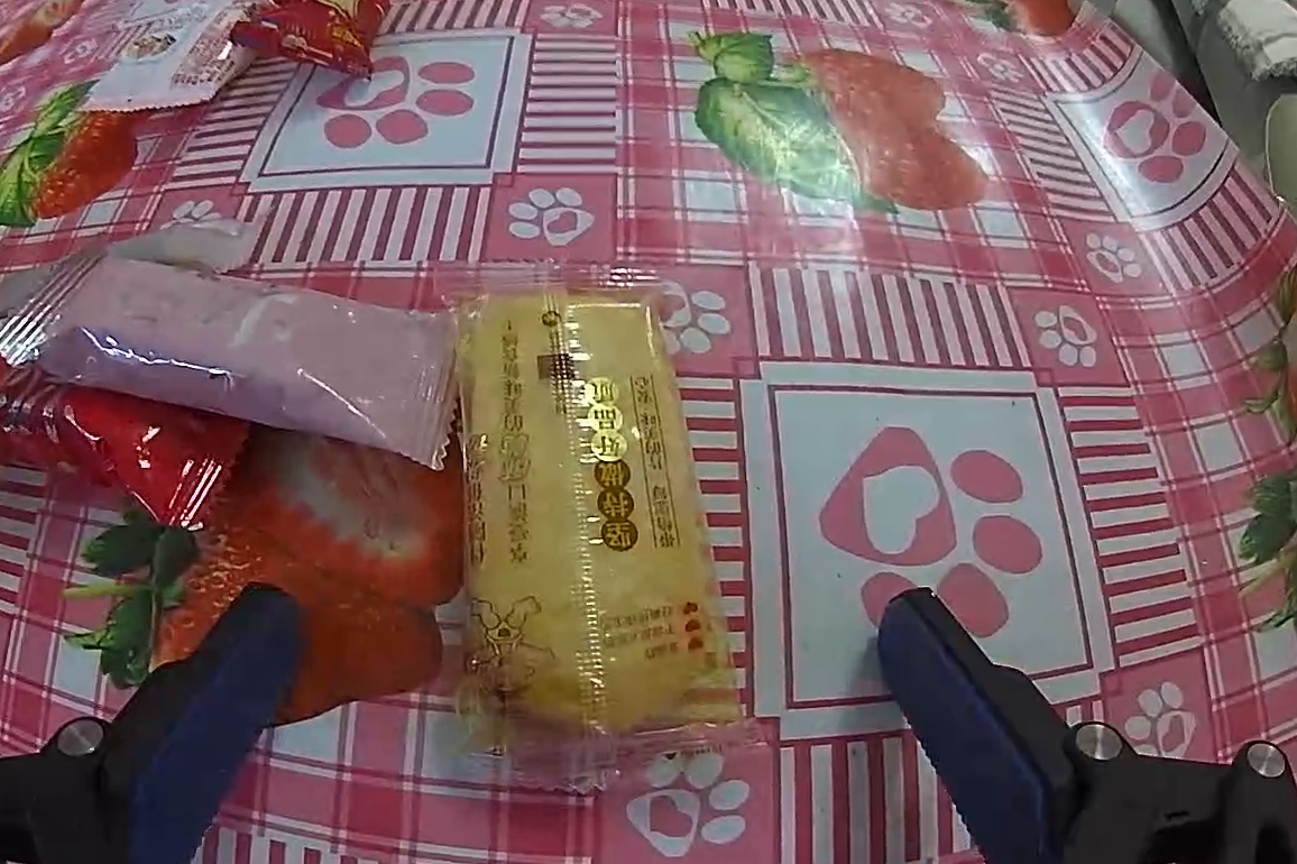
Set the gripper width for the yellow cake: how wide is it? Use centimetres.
3.7
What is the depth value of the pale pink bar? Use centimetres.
11.3
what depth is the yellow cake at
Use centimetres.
10.7
